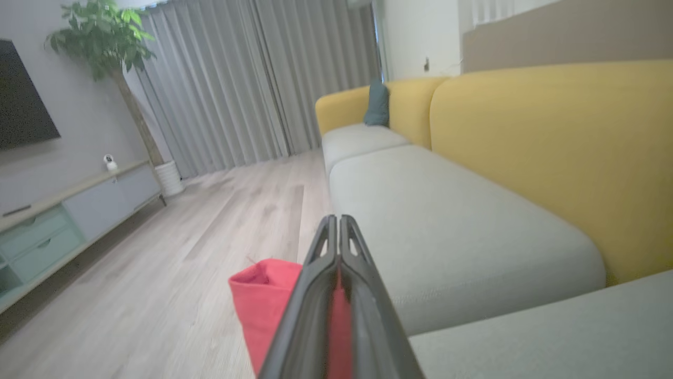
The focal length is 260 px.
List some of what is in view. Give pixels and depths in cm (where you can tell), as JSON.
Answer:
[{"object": "garment", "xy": [261, 299]}, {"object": "wooden floor", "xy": [184, 252], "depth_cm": 163.6}, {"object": "low TV cabinet", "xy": [79, 210], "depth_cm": 167.1}, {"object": "teal pillow", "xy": [379, 102], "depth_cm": 219.9}]

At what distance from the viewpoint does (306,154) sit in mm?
3405

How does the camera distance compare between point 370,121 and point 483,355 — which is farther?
point 370,121

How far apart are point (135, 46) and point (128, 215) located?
1667 millimetres

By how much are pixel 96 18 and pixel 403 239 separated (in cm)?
322.9

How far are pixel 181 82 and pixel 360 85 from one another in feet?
7.53

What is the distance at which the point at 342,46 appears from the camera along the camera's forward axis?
320.7cm

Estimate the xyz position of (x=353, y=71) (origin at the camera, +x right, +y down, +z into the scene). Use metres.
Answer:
(0.215, -1.688, 3.318)

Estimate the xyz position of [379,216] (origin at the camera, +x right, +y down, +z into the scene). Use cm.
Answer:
(13.4, 4.8, 79.4)

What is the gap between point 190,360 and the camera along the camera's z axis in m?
0.90

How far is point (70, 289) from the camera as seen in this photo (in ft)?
4.92

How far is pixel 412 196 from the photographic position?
857mm

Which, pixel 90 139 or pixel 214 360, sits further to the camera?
pixel 90 139

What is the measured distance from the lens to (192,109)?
10.942 feet

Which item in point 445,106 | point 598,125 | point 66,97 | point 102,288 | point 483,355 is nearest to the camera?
point 483,355

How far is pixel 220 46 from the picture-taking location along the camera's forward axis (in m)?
3.09

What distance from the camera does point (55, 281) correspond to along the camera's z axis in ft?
5.35

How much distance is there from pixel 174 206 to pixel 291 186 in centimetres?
127.6
